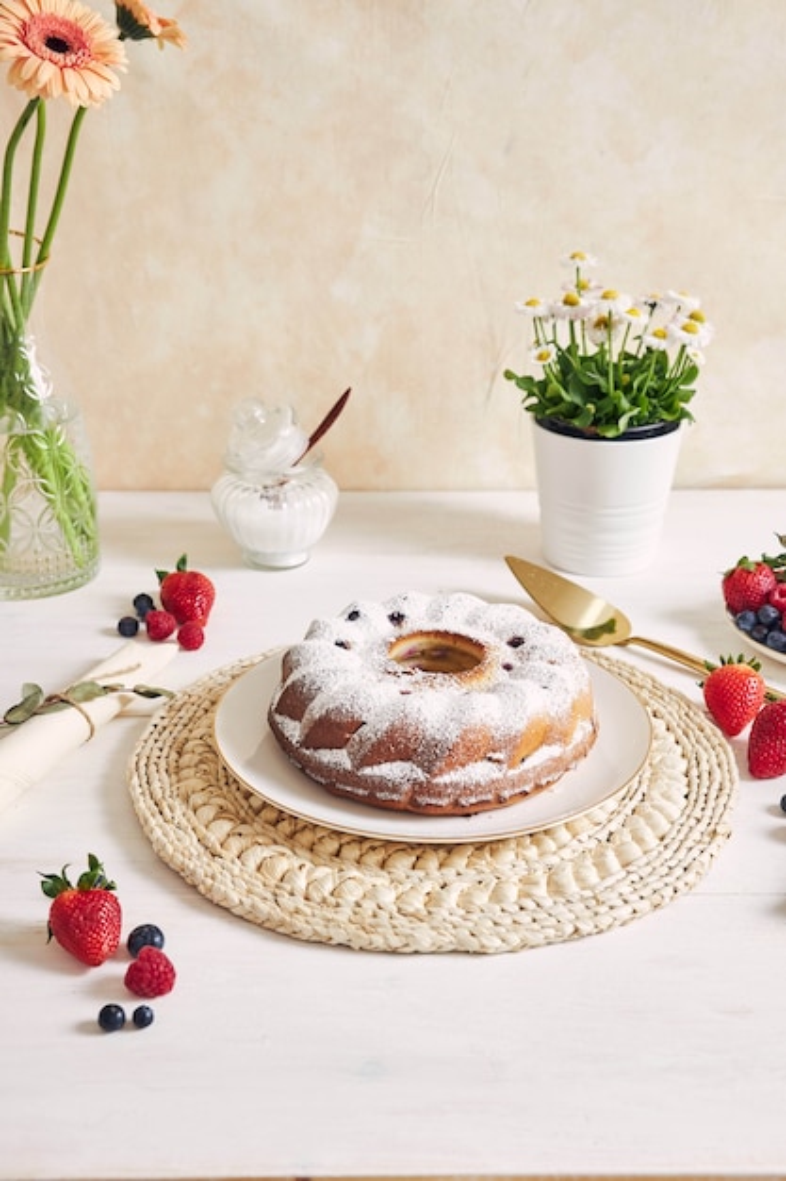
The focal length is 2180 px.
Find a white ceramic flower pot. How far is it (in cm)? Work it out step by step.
Location: (604, 497)
Edge pixels: (570, 572), (632, 432)
Size in the image = √((632 − 570)² + (572 − 432)²) = 153 px
True size ≈ 11.9 cm
Distance = focal length × true size ÷ size in the image = 2180 × 11.9 ÷ 153 = 169.6 cm
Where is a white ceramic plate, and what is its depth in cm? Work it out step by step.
Location: (411, 829)
Edge pixels: (227, 765), (638, 772)
Size in the image = √((638 − 227)² + (772 − 765)²) = 411 px
True size ≈ 25.8 cm
Distance = focal length × true size ÷ size in the image = 2180 × 25.8 ÷ 411 = 136.8 cm
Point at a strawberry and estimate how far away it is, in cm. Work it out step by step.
Location: (83, 914)
Edge pixels: (66, 866), (97, 964)
Size in the image = √((97 − 66)² + (964 − 866)²) = 103 px
True size ≈ 5.8 cm
Distance = focal length × true size ÷ size in the image = 2180 × 5.8 ÷ 103 = 122.8 cm
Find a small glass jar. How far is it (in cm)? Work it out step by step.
Location: (276, 514)
Edge pixels: (217, 517), (334, 506)
Size in the image = √((334 − 217)² + (517 − 506)²) = 118 px
True size ≈ 9.2 cm
Distance = focal length × true size ÷ size in the image = 2180 × 9.2 ÷ 118 = 170.0 cm
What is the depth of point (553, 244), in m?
1.827
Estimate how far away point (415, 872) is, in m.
1.293
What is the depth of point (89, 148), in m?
1.794
